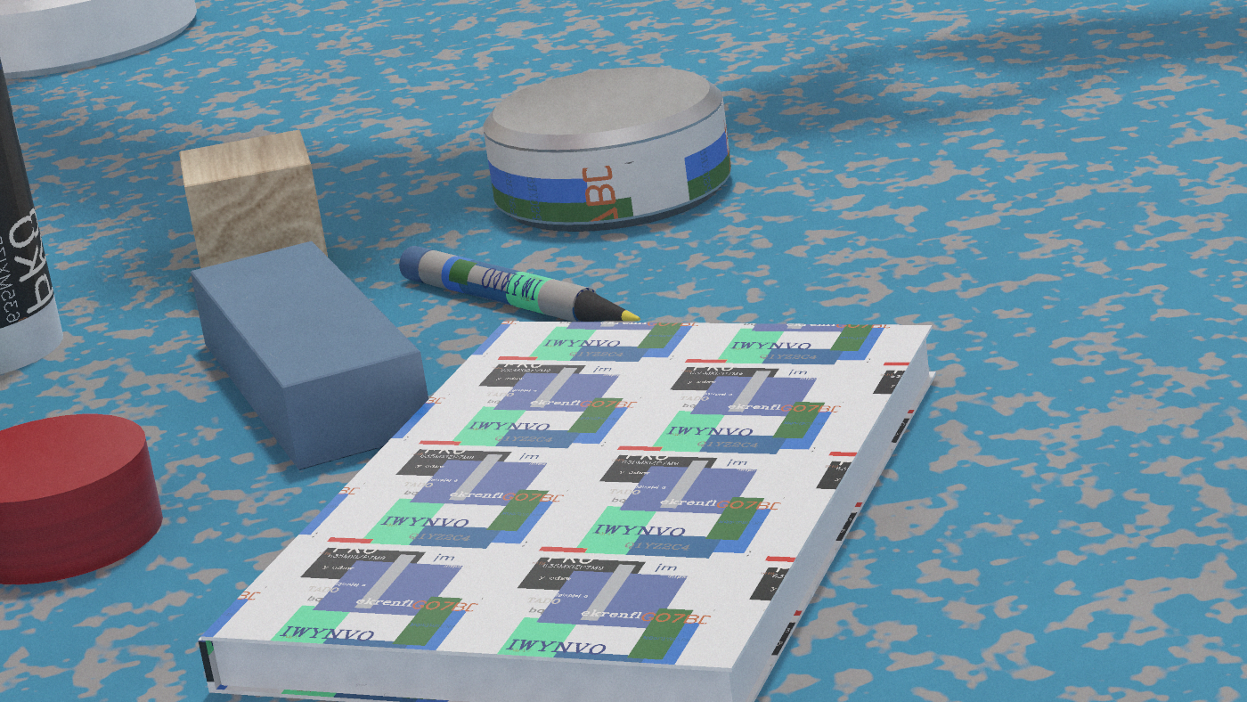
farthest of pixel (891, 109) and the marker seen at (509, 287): pixel (891, 109)
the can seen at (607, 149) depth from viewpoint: 85.8 cm
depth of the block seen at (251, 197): 84.6 cm
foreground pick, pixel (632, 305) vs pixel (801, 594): pixel (801, 594)
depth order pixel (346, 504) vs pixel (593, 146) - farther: pixel (593, 146)
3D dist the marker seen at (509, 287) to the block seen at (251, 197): 10.0 cm
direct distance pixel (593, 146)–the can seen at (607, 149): 0.5 cm
